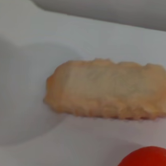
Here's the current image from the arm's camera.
Find the depth of the biscuit at [110, 89]. In cm, please. Answer in JSON. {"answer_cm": 26.2}
What is the distance between the camera and the spot at [57, 17] (cm)? Answer in JSON. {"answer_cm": 40.3}
Let me know the depth of the spot at [110, 10]. In cm, please. Answer in JSON. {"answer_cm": 39.3}
